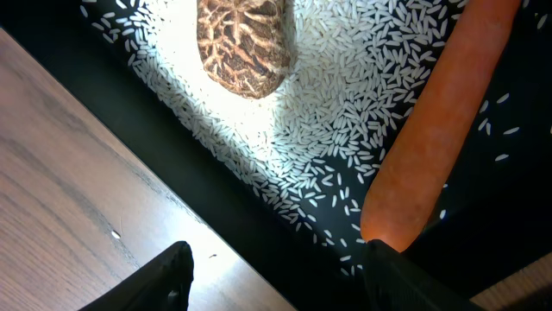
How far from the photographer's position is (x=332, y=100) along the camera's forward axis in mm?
146

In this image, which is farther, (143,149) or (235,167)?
(235,167)

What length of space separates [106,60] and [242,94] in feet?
0.25

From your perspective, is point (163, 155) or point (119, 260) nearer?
point (163, 155)

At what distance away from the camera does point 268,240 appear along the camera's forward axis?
0.498 feet

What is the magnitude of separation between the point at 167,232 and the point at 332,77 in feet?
0.46

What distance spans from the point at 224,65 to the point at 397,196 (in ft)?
0.33

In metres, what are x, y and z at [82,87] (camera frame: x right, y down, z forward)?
(-0.087, -0.030, 0.124)

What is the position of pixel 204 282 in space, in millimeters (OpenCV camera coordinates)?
(-50, 85, 189)

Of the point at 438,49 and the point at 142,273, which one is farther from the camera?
the point at 438,49

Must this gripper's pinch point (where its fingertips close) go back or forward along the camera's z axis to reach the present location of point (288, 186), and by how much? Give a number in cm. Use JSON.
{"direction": "forward", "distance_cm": 6.6}

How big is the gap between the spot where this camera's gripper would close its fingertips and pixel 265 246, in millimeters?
53

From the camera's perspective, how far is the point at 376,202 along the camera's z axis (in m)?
0.14

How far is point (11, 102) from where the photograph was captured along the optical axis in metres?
0.17

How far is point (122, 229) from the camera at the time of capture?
18.2 centimetres

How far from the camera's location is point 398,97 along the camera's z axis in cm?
14.3

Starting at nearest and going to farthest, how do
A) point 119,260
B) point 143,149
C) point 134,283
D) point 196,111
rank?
point 134,283 < point 143,149 < point 196,111 < point 119,260

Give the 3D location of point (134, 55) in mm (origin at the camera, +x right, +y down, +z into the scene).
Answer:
(-76, -53, 148)

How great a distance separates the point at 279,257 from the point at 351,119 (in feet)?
0.27

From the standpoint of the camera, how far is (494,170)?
149mm

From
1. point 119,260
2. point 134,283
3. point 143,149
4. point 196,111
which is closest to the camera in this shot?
point 134,283

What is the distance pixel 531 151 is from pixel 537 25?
0.06m

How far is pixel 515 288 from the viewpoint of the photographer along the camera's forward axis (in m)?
0.17

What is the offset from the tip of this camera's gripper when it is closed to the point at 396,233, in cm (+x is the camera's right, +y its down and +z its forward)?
(5.7, 0.3, 3.7)

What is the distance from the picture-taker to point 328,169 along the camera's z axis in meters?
0.16

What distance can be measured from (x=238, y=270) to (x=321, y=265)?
0.179 ft

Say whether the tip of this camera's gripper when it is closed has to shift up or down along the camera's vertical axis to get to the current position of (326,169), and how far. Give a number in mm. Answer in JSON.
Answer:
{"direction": "up", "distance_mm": 26}
